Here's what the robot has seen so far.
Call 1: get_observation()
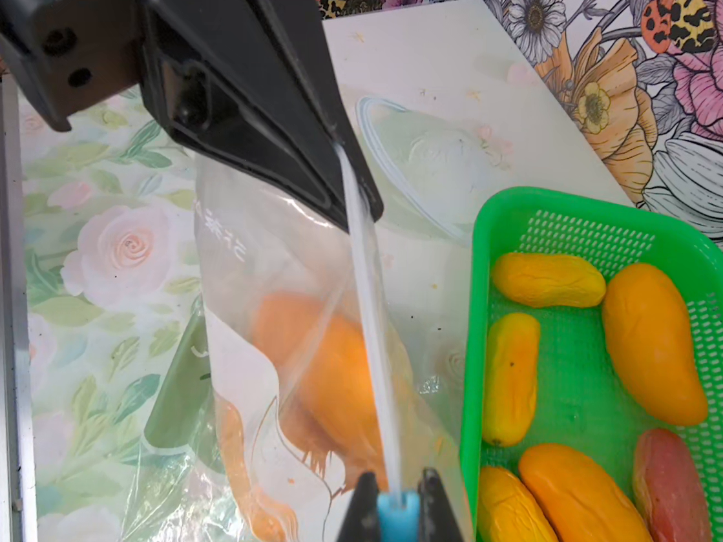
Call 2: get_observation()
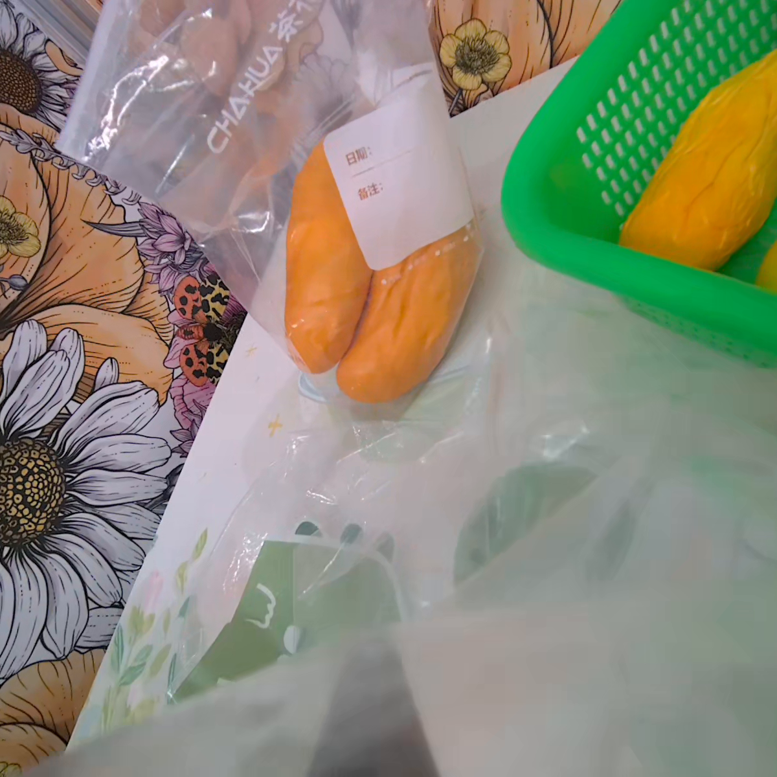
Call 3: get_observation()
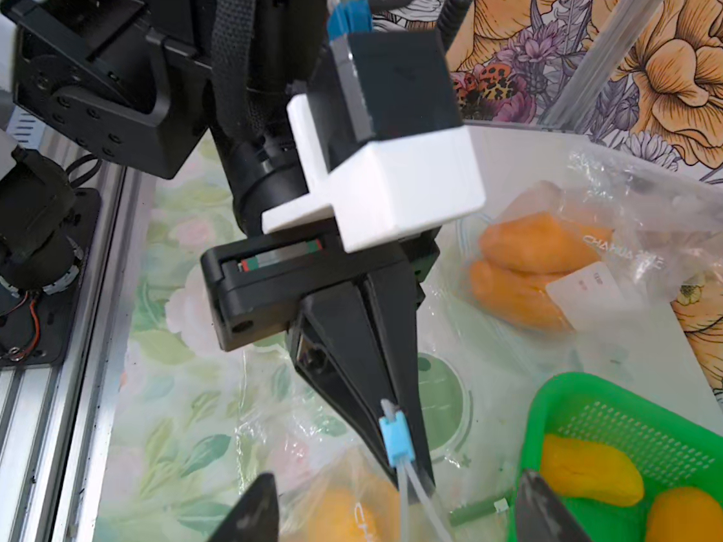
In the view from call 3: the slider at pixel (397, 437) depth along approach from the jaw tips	4.6 centimetres
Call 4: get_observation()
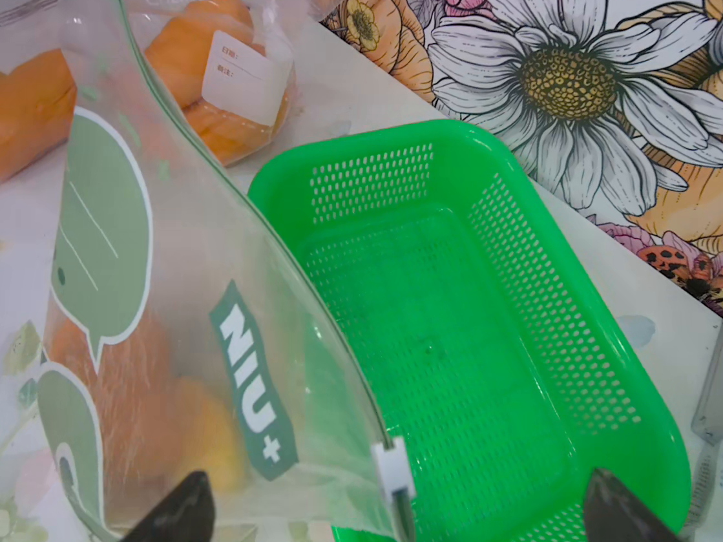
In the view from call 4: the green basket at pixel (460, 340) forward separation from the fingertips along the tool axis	28.3 centimetres
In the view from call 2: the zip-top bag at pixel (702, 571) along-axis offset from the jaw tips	7.5 centimetres
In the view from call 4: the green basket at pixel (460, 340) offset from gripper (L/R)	right: 6.0 centimetres
